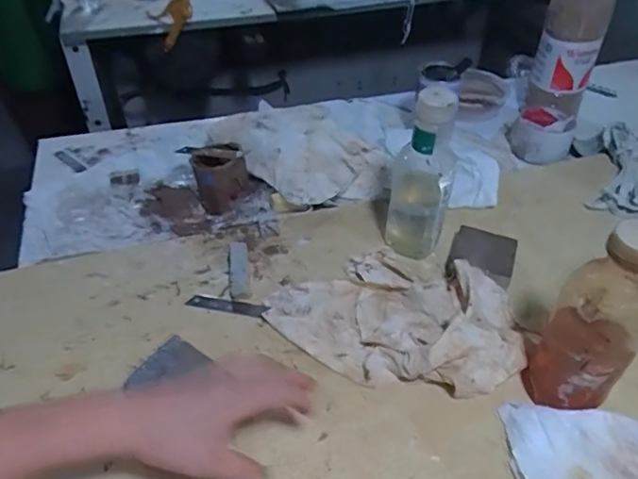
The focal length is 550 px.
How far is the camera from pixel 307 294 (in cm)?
62.2

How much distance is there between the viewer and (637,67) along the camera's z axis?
3.336ft

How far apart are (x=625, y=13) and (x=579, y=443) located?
1269 millimetres

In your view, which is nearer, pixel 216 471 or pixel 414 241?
pixel 216 471

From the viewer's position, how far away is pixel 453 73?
770 mm

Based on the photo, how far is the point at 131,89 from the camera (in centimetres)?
147.8

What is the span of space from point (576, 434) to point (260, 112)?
1.905 ft

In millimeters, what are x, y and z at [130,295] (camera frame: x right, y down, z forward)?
(-210, 63, 615)

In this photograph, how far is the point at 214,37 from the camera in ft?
3.976

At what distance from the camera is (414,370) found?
0.518 m

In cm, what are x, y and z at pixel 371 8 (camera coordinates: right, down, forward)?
(12.1, -53.3, 126.8)

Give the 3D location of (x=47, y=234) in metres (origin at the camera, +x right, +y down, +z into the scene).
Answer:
(-0.348, -0.007, 0.706)

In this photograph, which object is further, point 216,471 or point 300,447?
point 300,447

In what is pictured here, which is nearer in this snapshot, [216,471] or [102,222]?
[216,471]

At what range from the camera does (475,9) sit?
183.9 cm

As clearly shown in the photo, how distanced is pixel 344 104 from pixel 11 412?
0.693 m

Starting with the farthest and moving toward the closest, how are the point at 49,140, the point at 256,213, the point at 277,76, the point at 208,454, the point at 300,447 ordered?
the point at 277,76 → the point at 49,140 → the point at 256,213 → the point at 300,447 → the point at 208,454

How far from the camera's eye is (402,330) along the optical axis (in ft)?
1.766

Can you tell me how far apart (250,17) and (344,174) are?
0.616 meters

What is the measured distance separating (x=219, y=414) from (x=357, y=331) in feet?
0.702

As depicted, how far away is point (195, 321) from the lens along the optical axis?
0.593 meters

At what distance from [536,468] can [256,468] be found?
0.240m

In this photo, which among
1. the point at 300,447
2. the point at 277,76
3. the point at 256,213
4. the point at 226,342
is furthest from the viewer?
the point at 277,76
